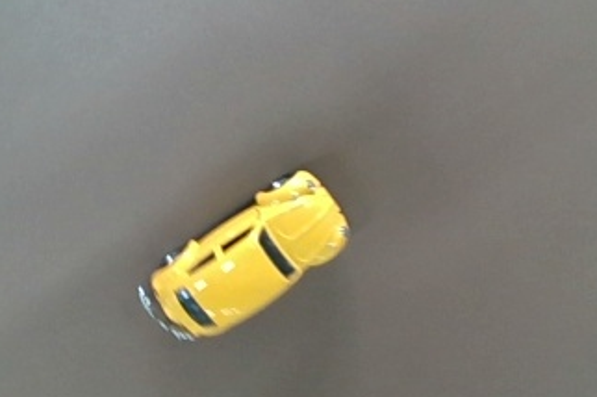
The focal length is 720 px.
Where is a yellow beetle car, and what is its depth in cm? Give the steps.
Position in the image: (208, 286)
Edges: (219, 224), (272, 302)
Apparent size = sqrt((272 - 219)^2 + (302 - 224)^2) = 94 px
True size: about 4.9 cm
Depth = focal length * true size / apparent size = 720 * 4.9 / 94 = 37.5 cm
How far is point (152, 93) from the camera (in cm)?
36.9
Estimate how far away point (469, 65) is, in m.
0.380
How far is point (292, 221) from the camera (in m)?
0.364
